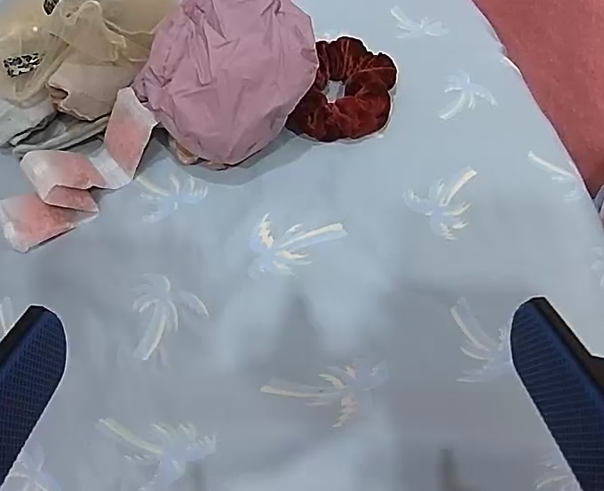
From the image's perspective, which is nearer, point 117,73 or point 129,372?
point 129,372

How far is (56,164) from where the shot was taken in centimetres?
29.8

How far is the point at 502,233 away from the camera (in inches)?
11.63

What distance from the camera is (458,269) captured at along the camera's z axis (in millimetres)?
285

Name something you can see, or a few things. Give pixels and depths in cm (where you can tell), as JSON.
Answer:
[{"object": "beige mesh wad", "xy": [74, 35]}, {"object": "crumpled lilac bag", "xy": [229, 75], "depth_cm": 28.0}, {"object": "dark red scrunchie", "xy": [345, 91]}, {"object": "light-blue cloth", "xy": [189, 262], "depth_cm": 29.6}, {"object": "folded pink-white paper strip", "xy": [74, 191], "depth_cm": 30.2}]

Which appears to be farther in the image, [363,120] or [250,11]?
[363,120]

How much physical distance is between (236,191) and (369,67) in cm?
12.2

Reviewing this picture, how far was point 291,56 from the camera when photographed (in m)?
0.281

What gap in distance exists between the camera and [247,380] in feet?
0.848

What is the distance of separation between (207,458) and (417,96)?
263 mm

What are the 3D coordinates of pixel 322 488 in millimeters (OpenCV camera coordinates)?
(10, 110, 229)

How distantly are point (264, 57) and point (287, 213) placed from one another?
0.088 meters

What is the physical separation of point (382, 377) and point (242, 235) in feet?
0.361

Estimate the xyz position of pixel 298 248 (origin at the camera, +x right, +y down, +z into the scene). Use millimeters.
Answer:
(-2, 1, 298)

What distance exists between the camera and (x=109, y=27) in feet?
1.001

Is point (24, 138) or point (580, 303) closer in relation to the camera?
point (580, 303)

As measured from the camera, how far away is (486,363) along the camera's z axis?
257 millimetres

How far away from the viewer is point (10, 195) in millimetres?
325
